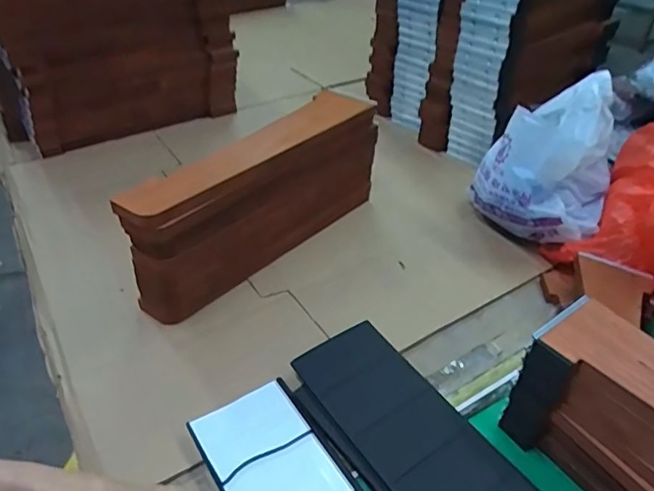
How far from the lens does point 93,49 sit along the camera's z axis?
0.832m

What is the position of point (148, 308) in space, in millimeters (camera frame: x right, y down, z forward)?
(-196, 69, 568)

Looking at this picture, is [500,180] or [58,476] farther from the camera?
[500,180]

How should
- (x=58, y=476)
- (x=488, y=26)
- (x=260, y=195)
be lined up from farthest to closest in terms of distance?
(x=488, y=26), (x=260, y=195), (x=58, y=476)

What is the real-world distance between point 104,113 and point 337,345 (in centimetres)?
61.9

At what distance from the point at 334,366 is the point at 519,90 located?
54.9 centimetres

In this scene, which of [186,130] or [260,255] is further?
[186,130]

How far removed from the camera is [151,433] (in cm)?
47.9

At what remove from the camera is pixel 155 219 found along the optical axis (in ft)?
1.531

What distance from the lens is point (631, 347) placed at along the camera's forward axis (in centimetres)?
40.7

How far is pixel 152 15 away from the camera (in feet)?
2.870

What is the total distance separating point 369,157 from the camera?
718 millimetres

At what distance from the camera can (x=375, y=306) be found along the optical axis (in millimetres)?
599

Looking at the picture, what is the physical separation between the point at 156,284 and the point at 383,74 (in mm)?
638

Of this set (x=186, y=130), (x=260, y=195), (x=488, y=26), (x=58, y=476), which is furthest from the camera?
(x=186, y=130)

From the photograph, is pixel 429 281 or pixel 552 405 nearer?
pixel 552 405

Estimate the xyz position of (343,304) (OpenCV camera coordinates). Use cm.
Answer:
(1.9, 6.8, 59.6)

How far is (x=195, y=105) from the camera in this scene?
971mm

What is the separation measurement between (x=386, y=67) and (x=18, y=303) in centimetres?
129.4

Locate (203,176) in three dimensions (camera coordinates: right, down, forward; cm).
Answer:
(-12.1, -6.8, 50.4)

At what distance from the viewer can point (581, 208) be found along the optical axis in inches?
26.09

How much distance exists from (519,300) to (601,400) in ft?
0.774

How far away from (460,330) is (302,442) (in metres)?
0.225
